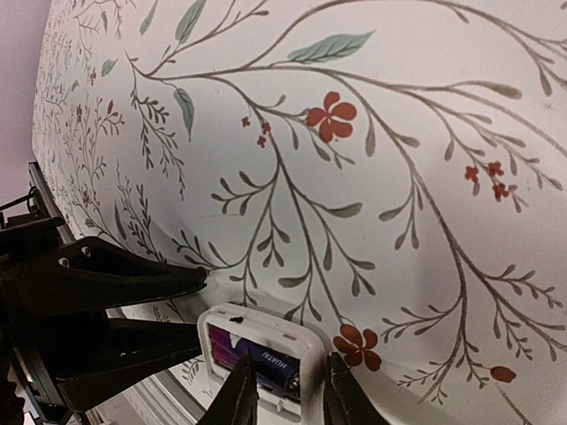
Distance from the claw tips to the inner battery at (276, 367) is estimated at 0.5 cm.
